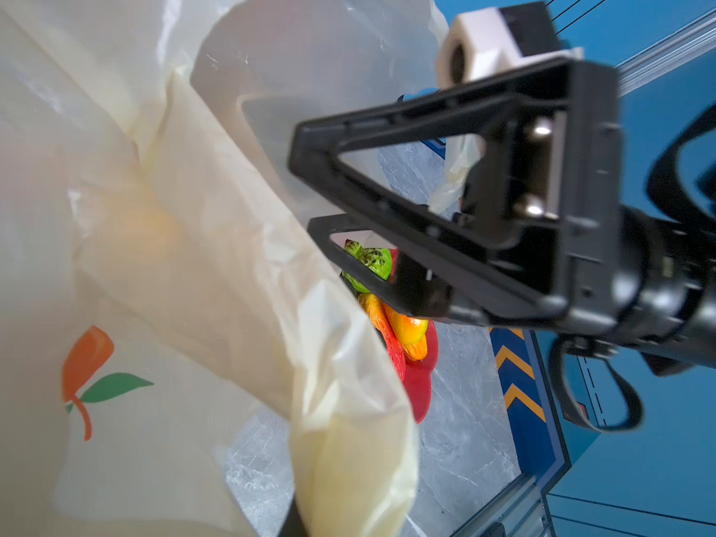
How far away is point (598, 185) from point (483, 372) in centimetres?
65.1

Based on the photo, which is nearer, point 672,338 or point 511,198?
point 511,198

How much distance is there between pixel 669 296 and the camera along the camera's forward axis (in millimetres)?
125

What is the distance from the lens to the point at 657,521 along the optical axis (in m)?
0.58

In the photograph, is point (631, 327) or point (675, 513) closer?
point (631, 327)

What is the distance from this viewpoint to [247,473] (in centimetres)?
26.4

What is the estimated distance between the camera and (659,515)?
0.58 metres

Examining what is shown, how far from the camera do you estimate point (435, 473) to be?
46.0 cm

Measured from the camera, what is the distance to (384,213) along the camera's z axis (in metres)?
0.09

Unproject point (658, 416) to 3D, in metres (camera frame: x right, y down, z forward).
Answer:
(0.539, 0.250, 0.601)

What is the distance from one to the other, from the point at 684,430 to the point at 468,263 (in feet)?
2.54

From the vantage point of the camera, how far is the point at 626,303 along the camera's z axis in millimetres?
125

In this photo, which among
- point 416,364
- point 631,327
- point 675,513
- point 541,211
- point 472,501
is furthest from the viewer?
point 675,513

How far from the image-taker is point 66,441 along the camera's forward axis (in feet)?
0.60

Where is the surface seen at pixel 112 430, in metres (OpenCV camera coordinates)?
(-0.177, 0.109, 0.202)

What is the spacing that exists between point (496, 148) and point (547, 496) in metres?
0.85

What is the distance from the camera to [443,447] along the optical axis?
0.49m

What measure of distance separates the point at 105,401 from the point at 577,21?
84.3cm

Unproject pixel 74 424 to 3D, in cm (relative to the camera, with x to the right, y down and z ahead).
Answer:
(-19.3, 9.9, 18.9)

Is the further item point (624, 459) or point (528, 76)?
point (624, 459)

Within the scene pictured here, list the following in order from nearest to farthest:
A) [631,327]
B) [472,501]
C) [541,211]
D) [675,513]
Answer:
[541,211]
[631,327]
[472,501]
[675,513]

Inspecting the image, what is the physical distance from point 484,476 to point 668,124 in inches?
28.37

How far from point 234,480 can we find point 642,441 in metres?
0.73
